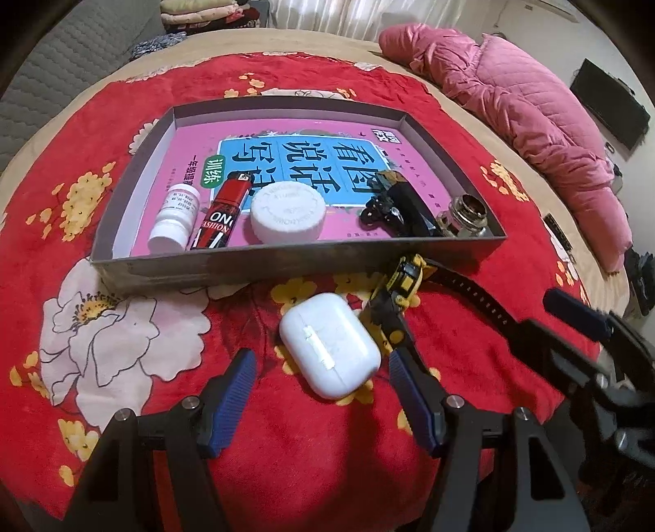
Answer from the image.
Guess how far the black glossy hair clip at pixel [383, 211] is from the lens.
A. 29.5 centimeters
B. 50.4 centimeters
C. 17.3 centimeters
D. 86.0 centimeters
C. 17.3 centimeters
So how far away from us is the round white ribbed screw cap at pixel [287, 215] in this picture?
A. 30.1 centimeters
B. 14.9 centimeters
B. 14.9 centimeters
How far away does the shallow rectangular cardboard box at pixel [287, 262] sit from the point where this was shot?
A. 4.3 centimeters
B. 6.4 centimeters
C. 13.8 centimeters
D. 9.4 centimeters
C. 13.8 centimeters
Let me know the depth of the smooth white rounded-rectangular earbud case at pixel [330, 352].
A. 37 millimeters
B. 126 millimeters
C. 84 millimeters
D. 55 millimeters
B. 126 millimeters
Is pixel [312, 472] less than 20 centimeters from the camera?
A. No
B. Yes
B. Yes
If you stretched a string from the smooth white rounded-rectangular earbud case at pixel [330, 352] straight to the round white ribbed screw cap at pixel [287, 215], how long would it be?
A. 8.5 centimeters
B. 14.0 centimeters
A. 8.5 centimeters
